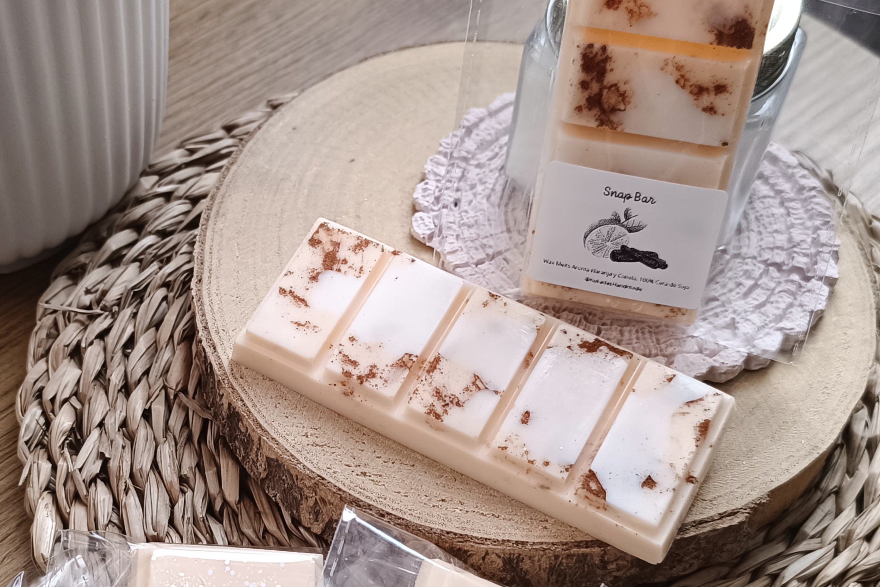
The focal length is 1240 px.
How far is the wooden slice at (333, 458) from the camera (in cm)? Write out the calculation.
Endpoints: (193, 307), (874, 307)
True span ≈ 20.3 cm
Span in the image = 874 − 193 = 681 px
Depth = focal length × true span ÷ span in the image = 1240 × 20.3 ÷ 681 = 37.0 cm
